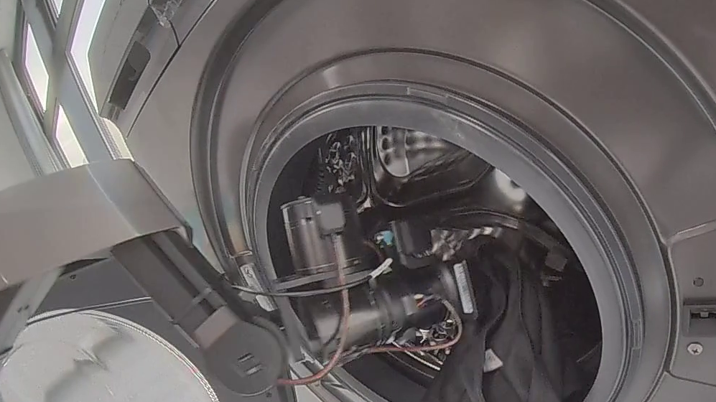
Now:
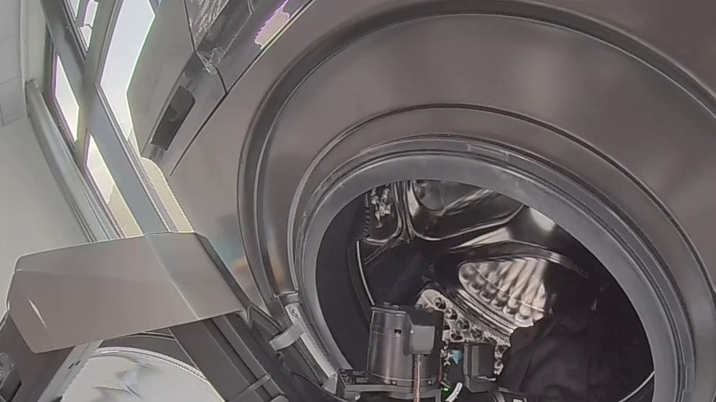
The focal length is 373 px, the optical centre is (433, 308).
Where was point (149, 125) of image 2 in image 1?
[107, 83]
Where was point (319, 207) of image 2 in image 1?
[269, 159]
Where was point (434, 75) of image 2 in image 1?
[379, 19]
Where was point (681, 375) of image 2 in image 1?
[629, 331]
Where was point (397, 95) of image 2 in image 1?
[344, 41]
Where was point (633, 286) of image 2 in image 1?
[579, 235]
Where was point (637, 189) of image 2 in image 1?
[582, 133]
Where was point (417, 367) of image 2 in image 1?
moved
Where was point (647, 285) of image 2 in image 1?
[593, 235]
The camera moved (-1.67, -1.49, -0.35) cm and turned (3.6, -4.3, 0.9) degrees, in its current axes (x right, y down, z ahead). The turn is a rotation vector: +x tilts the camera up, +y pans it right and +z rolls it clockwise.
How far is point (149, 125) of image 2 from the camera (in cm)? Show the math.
In image 1: (107, 83)
Lens distortion: too large to triangulate
Depth: about 29.5 cm
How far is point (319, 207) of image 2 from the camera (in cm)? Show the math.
In image 1: (269, 159)
Lens distortion: too large to triangulate
Depth: about 26.1 cm
